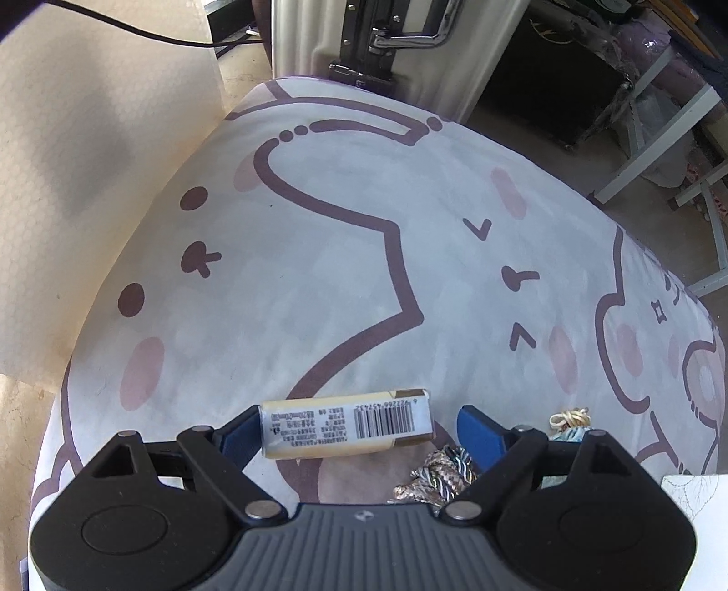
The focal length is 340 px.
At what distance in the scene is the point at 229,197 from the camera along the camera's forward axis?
22.0 centimetres

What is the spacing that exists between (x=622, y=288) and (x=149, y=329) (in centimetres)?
39.7

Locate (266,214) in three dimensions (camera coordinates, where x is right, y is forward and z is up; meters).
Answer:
(-0.067, 0.219, 0.081)

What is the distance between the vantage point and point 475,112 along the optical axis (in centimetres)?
53.0

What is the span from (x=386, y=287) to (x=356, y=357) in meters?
0.05

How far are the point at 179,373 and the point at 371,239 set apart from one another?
151mm

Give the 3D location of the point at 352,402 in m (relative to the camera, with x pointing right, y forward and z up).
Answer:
(-0.004, 0.137, -0.029)

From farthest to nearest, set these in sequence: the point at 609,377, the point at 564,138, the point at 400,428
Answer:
1. the point at 564,138
2. the point at 609,377
3. the point at 400,428

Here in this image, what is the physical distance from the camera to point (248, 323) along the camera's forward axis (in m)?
0.20

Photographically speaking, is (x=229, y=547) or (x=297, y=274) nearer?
(x=229, y=547)

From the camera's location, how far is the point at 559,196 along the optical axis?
0.848 feet

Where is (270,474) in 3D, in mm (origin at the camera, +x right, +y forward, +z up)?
(-52, 175, -81)

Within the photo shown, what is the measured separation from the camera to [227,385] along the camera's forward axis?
186 mm

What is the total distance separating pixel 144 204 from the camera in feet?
0.73

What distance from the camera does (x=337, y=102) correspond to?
25.3 cm

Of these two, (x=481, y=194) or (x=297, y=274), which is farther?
(x=481, y=194)

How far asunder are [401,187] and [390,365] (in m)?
0.13

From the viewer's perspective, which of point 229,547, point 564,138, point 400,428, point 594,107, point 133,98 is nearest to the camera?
point 229,547

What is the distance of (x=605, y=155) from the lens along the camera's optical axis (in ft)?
1.98

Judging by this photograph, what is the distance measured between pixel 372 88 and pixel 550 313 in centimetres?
27.1

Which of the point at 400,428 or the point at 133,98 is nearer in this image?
the point at 400,428

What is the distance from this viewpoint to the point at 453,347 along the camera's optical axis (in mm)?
211

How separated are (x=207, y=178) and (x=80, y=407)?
7.65 inches
